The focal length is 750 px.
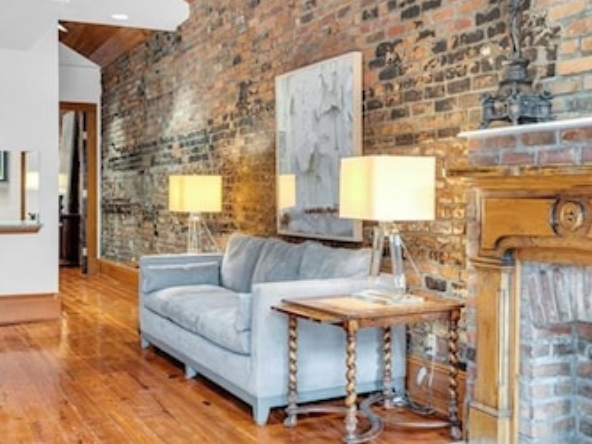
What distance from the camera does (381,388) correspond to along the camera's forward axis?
422cm

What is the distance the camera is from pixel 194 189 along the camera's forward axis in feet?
21.4

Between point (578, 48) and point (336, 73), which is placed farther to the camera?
point (336, 73)

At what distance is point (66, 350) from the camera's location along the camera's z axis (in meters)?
5.80

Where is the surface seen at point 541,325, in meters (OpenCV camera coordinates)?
(1.03, 0.44, 3.12)

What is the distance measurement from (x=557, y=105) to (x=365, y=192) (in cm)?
100

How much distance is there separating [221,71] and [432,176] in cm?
361

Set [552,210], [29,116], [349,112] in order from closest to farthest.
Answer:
[552,210] → [349,112] → [29,116]

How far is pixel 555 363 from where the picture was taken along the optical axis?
3177 millimetres

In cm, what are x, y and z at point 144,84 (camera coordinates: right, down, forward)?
(-179, -165, 906)

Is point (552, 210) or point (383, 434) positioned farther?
point (383, 434)

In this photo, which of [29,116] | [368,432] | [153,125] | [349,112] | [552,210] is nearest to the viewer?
[552,210]

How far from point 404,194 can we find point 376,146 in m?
0.97

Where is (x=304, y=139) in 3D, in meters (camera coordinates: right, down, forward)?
(0.07, -0.59, 5.33)

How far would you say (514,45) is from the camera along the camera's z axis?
3.33 m

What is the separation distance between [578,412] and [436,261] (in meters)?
1.16

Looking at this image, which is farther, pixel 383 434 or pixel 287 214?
pixel 287 214

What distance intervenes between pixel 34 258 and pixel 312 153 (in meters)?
3.26

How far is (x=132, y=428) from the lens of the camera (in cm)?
385

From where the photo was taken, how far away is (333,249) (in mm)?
4604

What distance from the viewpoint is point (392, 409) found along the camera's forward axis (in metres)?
4.07

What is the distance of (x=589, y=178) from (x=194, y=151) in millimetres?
5336

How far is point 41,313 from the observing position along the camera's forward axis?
7140mm
